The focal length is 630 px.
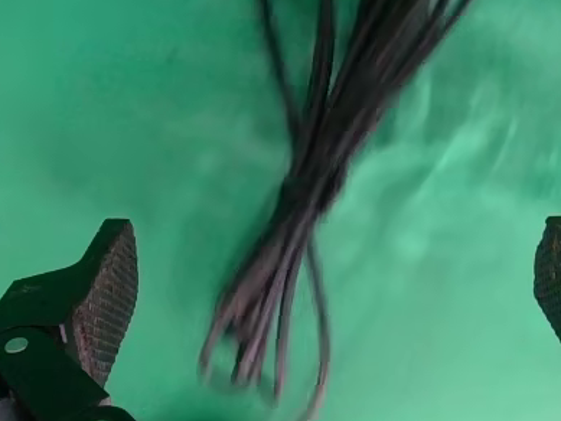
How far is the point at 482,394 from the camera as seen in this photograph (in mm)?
228

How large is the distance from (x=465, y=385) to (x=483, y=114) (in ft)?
0.332

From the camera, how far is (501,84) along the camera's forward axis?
17.6 centimetres

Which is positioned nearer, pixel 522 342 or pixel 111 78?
pixel 111 78

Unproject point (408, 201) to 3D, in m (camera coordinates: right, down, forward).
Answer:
(0.038, -0.003, 0.187)

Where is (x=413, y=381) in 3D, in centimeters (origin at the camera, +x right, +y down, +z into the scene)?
(4.6, 5.9, 21.8)

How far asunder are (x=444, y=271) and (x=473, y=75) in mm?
64

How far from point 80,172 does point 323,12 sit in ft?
0.244

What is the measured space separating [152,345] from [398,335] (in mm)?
79

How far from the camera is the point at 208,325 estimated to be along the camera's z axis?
19.1 cm

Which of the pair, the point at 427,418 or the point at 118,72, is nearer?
the point at 118,72

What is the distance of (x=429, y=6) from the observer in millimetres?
162

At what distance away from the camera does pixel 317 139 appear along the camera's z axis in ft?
0.556

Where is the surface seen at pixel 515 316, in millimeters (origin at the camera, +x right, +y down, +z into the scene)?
(82, 37, 215)

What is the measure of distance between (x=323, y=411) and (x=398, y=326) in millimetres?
40

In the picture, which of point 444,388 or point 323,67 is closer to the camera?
point 323,67

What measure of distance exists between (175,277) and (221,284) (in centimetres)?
1.4

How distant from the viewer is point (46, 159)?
0.524ft

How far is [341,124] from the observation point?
0.551 ft

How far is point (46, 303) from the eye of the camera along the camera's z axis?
0.360 feet

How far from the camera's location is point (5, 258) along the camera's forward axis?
6.64 inches
